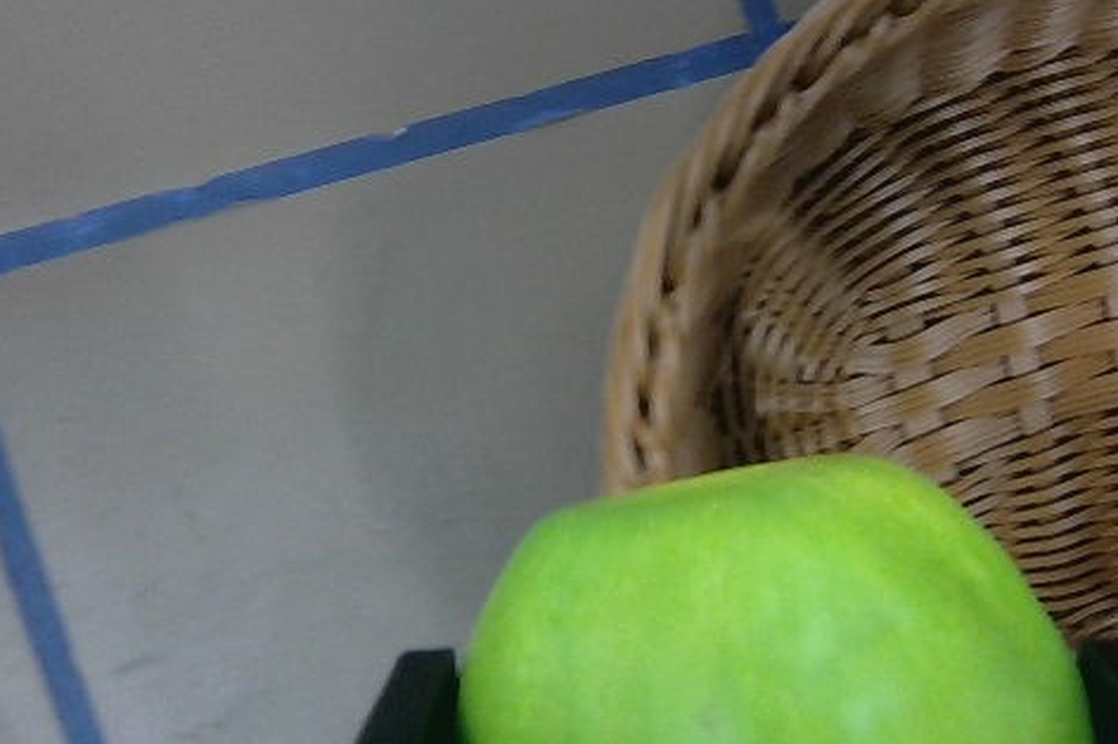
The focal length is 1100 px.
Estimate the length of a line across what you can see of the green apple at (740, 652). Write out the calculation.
Physical span ~ 8.1 cm
Edges: (467, 652), (1071, 652)
Span in the image = 1071 - 467 = 604 px
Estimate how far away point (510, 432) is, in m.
0.316
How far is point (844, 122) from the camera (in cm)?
31.0
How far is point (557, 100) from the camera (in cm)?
31.1
